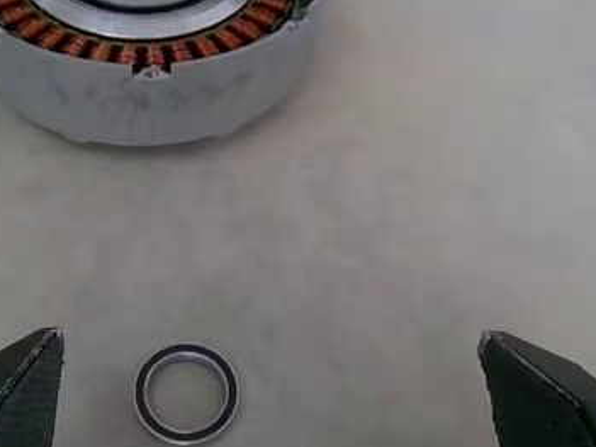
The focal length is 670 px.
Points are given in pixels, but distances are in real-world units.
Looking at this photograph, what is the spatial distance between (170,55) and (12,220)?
49 millimetres

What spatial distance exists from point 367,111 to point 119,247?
0.072m

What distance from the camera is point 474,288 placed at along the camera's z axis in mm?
146

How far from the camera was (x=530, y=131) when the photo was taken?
175 mm

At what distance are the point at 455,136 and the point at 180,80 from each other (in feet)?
0.232

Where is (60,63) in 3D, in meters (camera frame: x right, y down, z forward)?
(-0.048, -0.032, 0.130)

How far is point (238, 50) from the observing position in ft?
0.462

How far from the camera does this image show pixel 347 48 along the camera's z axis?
0.595ft

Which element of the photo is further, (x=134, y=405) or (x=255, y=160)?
(x=255, y=160)

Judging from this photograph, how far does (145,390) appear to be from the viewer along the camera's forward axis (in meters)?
0.118

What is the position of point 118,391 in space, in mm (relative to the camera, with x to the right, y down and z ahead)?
(-33, 31, 118)

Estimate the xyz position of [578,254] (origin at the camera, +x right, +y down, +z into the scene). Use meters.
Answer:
(0.060, 0.007, 0.155)

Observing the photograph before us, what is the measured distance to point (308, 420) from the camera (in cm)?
12.2

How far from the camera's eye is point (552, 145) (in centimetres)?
17.3

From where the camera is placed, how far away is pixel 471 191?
161 millimetres

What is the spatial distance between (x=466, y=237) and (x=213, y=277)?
0.187ft

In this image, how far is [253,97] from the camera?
0.495ft

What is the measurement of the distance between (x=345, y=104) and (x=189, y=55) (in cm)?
4.5

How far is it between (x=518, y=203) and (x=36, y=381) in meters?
0.117
